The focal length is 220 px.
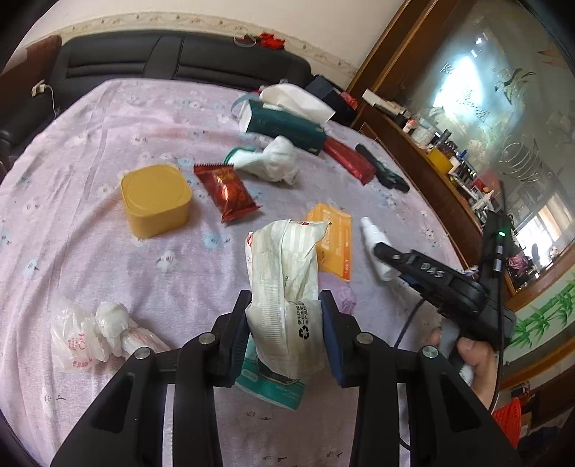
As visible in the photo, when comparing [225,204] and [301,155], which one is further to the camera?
[301,155]

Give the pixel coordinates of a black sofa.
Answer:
(161, 60)

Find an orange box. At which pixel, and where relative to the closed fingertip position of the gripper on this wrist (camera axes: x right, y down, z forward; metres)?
(332,236), offset (0.052, -0.038, 0.113)

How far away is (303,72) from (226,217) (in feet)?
4.472

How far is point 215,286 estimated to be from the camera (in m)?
0.178

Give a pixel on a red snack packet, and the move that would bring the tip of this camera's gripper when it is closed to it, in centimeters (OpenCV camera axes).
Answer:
[228, 190], offset (-5.8, -8.4, 8.4)

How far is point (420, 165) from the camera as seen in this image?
28.10 inches

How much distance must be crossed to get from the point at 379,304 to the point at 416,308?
72mm

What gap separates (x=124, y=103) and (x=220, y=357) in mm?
464

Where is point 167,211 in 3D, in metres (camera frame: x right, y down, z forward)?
(-0.101, -0.024, 0.168)

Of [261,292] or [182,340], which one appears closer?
[261,292]

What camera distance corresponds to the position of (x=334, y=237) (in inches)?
9.59

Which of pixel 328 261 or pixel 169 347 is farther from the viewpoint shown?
pixel 328 261

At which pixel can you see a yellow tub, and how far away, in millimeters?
(156,198), 168 millimeters

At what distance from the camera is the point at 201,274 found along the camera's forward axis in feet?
0.585

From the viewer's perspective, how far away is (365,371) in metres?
0.061

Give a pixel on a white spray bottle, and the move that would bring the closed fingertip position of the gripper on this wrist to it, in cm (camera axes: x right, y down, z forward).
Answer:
[373,236], offset (11.6, -3.8, 14.4)

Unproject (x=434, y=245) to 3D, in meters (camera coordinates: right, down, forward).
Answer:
(0.335, 0.014, 0.417)

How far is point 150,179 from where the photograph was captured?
6.92 inches

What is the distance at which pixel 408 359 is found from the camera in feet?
0.213

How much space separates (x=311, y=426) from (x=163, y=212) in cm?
21.9

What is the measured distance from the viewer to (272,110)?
0.330 meters

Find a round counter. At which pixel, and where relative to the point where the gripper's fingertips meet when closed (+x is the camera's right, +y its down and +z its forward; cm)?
(107, 251), offset (-15.6, -2.4, 1.6)
